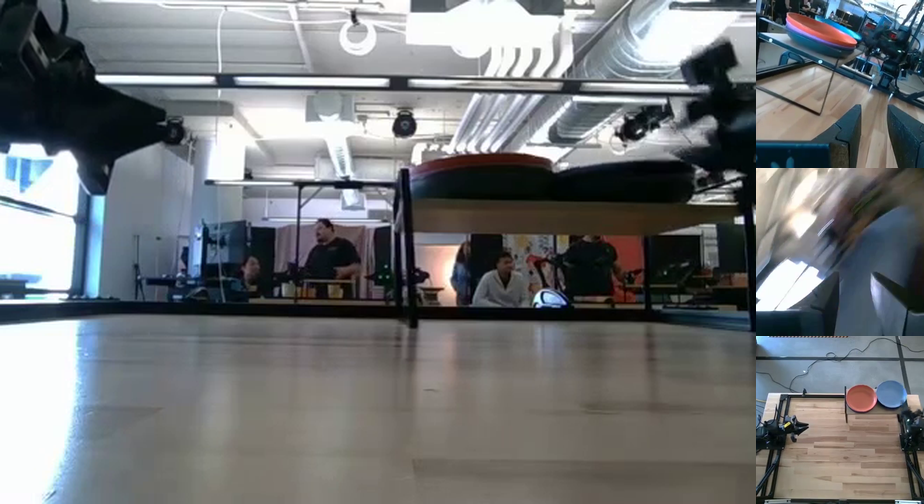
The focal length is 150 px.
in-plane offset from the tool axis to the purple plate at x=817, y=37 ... left 4in and up 2in
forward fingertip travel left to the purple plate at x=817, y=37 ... 10in
